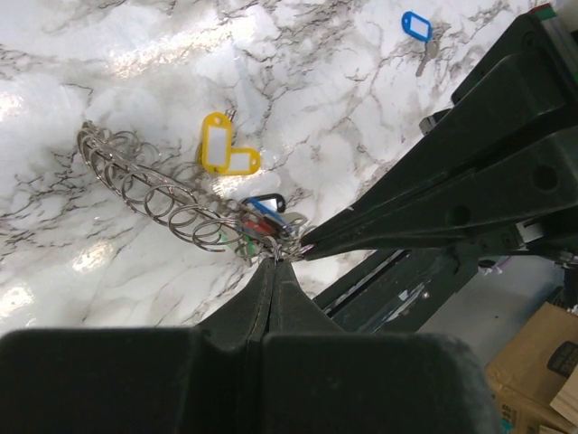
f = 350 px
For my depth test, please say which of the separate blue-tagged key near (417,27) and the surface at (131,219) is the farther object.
My answer is the separate blue-tagged key near (417,27).
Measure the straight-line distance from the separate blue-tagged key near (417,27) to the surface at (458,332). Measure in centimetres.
approx 45.9 centimetres
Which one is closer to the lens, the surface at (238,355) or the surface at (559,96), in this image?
Looks like the surface at (238,355).
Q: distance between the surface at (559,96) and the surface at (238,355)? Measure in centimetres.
About 11.6 centimetres.
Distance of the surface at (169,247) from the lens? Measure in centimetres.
Estimated at 27.7 centimetres.
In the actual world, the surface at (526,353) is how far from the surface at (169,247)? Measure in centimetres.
Somewhere around 67.5 centimetres.
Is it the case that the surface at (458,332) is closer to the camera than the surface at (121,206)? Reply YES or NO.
NO
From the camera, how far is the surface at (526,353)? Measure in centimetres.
64.0 centimetres or so.
